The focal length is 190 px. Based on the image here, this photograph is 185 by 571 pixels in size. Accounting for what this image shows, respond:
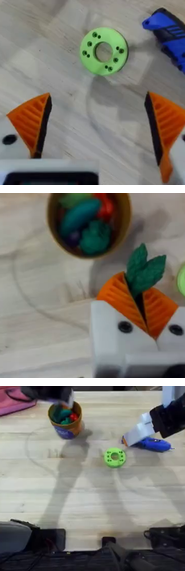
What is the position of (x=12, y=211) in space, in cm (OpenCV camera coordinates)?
(-17.9, -16.5, 41.2)

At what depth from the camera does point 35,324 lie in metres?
0.43

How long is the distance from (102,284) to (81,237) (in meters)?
0.12

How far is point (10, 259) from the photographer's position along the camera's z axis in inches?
16.48

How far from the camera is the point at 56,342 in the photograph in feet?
1.41

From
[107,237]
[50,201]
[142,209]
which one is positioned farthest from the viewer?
[142,209]

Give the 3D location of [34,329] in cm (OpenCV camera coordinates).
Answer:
(-13.4, 10.3, 42.7)

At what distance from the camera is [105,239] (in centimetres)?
35.1

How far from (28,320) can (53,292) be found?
89mm

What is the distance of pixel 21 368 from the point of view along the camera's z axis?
0.43m

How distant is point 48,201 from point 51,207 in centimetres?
1.1

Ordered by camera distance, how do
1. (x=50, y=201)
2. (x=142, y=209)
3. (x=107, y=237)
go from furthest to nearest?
(x=142, y=209), (x=107, y=237), (x=50, y=201)

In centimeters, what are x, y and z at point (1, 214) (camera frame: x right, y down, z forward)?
(-20.4, -15.9, 41.3)

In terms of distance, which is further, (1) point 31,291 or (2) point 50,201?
(1) point 31,291

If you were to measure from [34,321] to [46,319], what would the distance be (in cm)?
2.8

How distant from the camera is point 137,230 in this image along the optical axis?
1.351ft

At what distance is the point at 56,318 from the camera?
426mm

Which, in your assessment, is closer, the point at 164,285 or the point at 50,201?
the point at 50,201

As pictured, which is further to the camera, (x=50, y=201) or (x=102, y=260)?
(x=102, y=260)

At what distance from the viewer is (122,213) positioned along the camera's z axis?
1.140 ft

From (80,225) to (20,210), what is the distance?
163 millimetres

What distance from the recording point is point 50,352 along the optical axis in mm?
430

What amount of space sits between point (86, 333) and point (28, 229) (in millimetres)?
267
